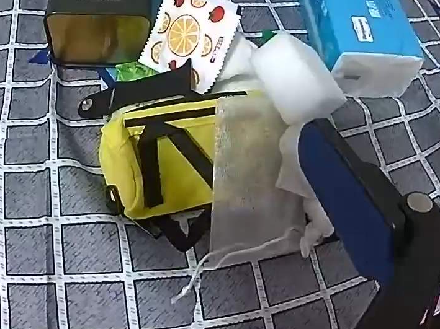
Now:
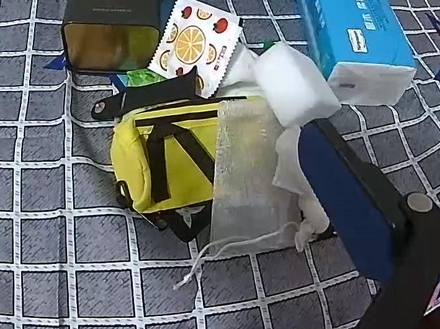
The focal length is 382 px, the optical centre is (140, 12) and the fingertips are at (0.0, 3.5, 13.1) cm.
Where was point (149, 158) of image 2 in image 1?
[141, 160]
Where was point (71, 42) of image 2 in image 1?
[56, 34]
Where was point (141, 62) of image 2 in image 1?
[131, 55]
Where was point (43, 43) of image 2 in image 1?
[26, 35]
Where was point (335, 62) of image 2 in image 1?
[339, 53]
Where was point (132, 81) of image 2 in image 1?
[122, 75]
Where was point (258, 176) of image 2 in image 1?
[260, 178]
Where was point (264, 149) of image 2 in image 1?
[267, 148]
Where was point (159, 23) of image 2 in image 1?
[150, 13]
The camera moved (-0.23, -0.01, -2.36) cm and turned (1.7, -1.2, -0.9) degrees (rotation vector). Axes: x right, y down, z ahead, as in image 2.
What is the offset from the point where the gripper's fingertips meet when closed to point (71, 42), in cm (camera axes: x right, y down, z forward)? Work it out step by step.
Match in image 1: (56, 34)
Lens distortion: small
With the camera's turn undone = (56, 34) rotated by (-1.7, 1.2, 0.9) degrees = (64, 44)
Shift in x = 64 - 71 = -7 px, too small to triangulate
Estimated depth ≈ 31.5 cm
Right of the camera = (x - centre x) × depth / focal length = (71 - 140) × 31.5 / 382 = -5.7 cm
Down from the camera = (y - centre y) × depth / focal length = (42 - 12) × 31.5 / 382 = 2.5 cm
Offset = (right, down, depth) - fingertips = (-5.7, 2.5, 31.5) - (0.0, 3.5, 13.1) = (-5.7, -1.0, 18.4) cm
If I closed now, would that point be between the fingertips? no
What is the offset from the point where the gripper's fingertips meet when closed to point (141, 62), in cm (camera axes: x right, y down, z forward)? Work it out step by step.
Match in image 1: (131, 55)
Lens distortion: small
With the camera's turn undone = (131, 55) rotated by (-1.7, 1.2, 0.9) degrees = (138, 66)
Shift in y = 66 - 62 = 4 px, too small to triangulate
Estimated depth ≈ 32.7 cm
Right of the camera = (x - centre x) × depth / focal length = (141 - 140) × 32.7 / 382 = 0.1 cm
Down from the camera = (y - centre y) × depth / focal length = (62 - 12) × 32.7 / 382 = 4.3 cm
Offset = (right, down, depth) - fingertips = (0.1, 4.3, 32.7) - (0.0, 3.5, 13.1) = (0.1, 0.8, 19.6) cm
If I closed now, would that point be between the fingertips? no
